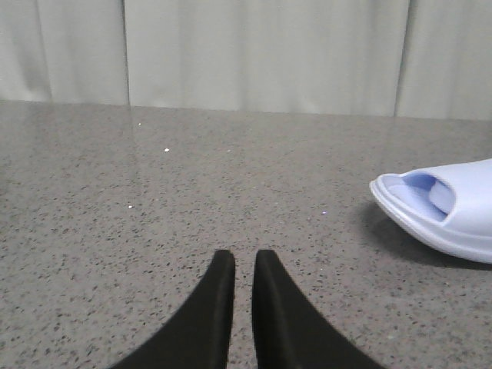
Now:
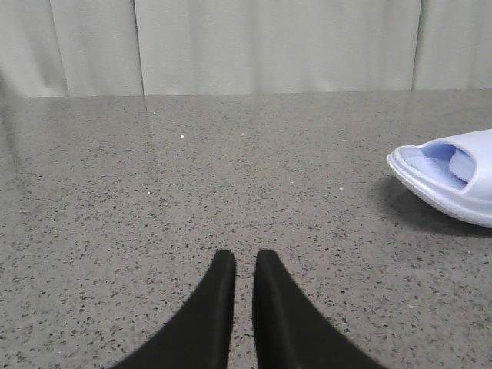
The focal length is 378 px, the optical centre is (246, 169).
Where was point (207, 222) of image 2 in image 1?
[189, 240]
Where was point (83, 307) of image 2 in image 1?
[58, 325]
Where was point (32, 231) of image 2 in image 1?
[8, 242]
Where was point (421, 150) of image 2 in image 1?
[403, 178]
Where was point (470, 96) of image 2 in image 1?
[448, 126]
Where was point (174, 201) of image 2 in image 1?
[157, 217]
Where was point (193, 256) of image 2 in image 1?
[174, 275]
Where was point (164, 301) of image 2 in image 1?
[143, 322]
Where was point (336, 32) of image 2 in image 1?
[324, 56]
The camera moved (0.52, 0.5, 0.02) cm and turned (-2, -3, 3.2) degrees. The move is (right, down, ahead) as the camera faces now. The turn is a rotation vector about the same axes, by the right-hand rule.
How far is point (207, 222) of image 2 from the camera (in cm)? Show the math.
Same point in image 1: (189, 240)
Lens distortion: small
With the camera's turn undone = (189, 240) rotated by (2, 3, -3.2) degrees = (213, 229)
Disparity in y = 229 - 222 = 7 px, too small to triangulate
Depth ≈ 28.1 cm
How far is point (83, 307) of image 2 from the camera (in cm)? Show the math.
Same point in image 1: (58, 325)
Lens distortion: small
With the camera's turn undone = (58, 325) rotated by (2, 3, -3.2) degrees = (93, 316)
Disparity in x = 93 - 83 = 10 px
Pixels from centre = 93 - 246 = -153 px
Depth = (focal length × move right - pixels from centre × move ahead) / disparity = (378 × 0.52 - (-153) × 0.02) / 10 = (196.56 - (-3.06)) / 10 = 199.62 / 10 = 20.0 cm
